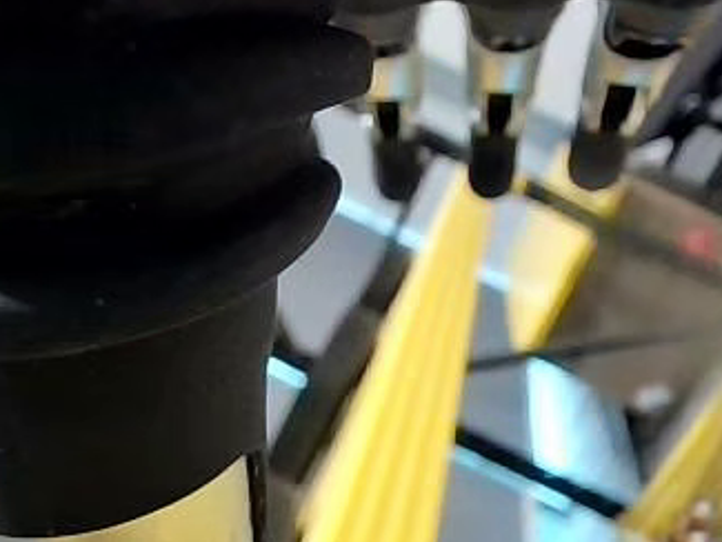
(1) What distance separates pixel (x=181, y=352) from the camera?
Solution: 68 mm
(2) How far away does pixel (x=638, y=45) sit from the point where this was shot?
Solution: 114 mm
(3) Please tell me the depth of pixel (x=183, y=143) as seen from the camera.
Solution: 53 mm
(4) I'd like the distance from the camera to pixel (x=265, y=409).
Solution: 84 mm
(5) What depth would a depth sensor at the camera report for pixel (x=7, y=478)?
Solution: 69 mm
(6) Quick sanity check: pixel (x=125, y=418) more than 100 mm out from the camera? Return a boolean.
Solution: False
(7) From this vantage point, how far off is pixel (x=212, y=292)?
Solution: 63 mm
